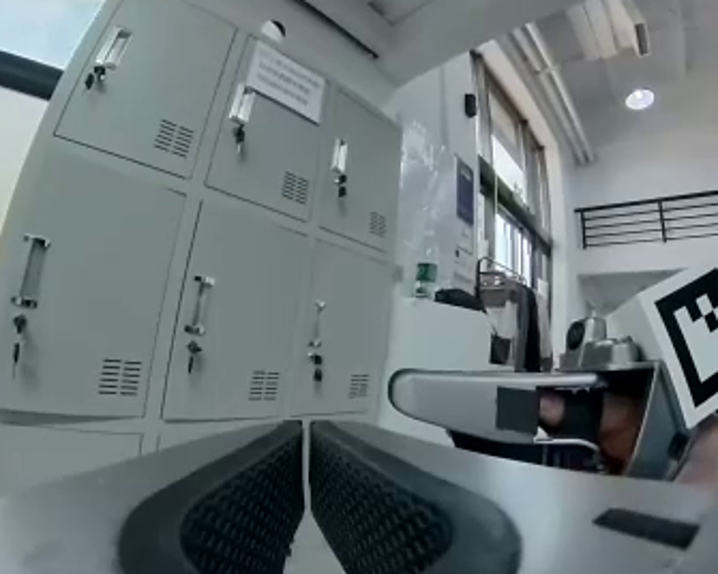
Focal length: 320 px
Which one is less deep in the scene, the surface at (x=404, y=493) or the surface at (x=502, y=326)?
Closer: the surface at (x=404, y=493)
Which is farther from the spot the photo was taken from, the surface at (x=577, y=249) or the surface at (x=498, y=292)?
The surface at (x=577, y=249).
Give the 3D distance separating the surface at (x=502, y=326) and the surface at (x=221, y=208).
Straight line: 98.0 in.
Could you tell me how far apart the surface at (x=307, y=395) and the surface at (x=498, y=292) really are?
Roughly 88.6 in.
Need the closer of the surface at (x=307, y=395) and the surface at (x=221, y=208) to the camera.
Should be the surface at (x=221, y=208).
